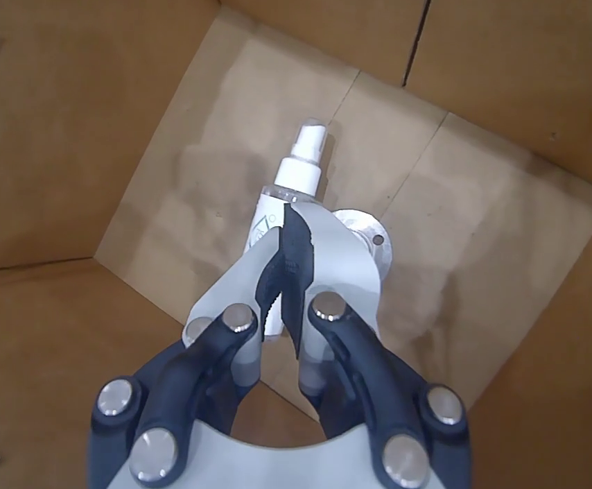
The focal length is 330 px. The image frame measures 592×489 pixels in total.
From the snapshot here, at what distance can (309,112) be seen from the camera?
8.77 inches

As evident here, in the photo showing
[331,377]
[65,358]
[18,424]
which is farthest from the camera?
[65,358]

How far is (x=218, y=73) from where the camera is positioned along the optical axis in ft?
0.766

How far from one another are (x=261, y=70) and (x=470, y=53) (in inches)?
5.51

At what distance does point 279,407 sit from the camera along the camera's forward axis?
0.231 m

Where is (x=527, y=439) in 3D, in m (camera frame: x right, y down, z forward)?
(0.108, 0.092, 0.155)

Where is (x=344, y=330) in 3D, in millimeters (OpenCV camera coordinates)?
(11, 21, 81)

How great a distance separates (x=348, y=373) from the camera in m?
0.079

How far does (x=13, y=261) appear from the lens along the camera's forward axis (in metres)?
0.195

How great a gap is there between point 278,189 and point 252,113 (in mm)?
70

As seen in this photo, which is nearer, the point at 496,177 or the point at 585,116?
the point at 585,116

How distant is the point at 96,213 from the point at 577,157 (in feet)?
1.005

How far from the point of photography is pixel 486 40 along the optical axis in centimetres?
12.6

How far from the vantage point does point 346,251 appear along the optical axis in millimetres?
100

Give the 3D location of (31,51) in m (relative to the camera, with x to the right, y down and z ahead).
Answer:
(-0.122, -0.088, 0.139)

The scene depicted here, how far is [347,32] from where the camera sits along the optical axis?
0.176m

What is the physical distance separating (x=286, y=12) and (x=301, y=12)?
0.046 feet

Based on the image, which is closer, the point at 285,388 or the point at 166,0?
the point at 166,0

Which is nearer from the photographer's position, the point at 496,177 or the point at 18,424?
the point at 18,424

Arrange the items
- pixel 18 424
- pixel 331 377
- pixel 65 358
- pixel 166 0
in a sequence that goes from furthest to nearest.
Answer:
pixel 166 0 > pixel 65 358 > pixel 18 424 > pixel 331 377

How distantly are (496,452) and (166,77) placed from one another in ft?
0.987

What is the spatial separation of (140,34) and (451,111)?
194mm

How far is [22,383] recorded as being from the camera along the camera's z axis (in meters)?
0.139
